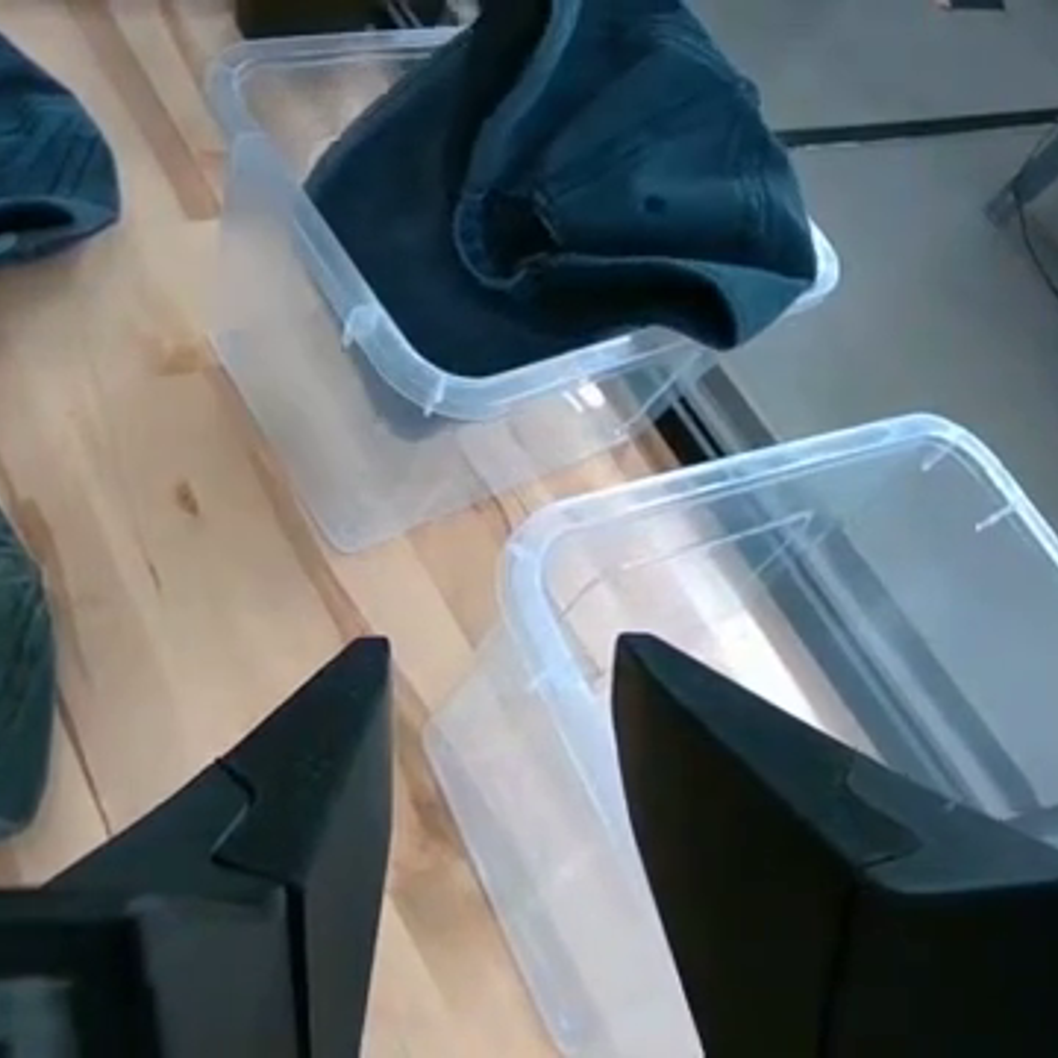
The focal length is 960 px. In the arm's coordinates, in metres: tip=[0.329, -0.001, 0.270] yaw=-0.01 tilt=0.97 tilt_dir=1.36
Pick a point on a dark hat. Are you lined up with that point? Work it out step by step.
Dark hat: pixel (556, 192)
Where the gripper would land if lowered straight down: (237, 1004)
Offset right in the image ≈ 0.093 m
Offset up in the image ≈ 0.322 m
Image right, in the arm's axes = (cos(yaw), sin(yaw)) = (cos(-0.01), sin(-0.01)) = (1.000, -0.010)
Image up, in the arm's axes = (-sin(yaw), cos(yaw)) = (0.010, 1.000)
Move = offset right × image right + offset up × image up = 0.093 × (1.000, -0.010) + 0.322 × (0.010, 1.000) = (0.096, 0.321) m
New position = tip + move = (0.329, -0.001) + (0.096, 0.321) = (0.425, 0.320) m
Distance to move = √(0.096² + 0.321²) = 0.335 m
Lined up (within 0.02 m)? 0.335 ≥ 0.02, so no
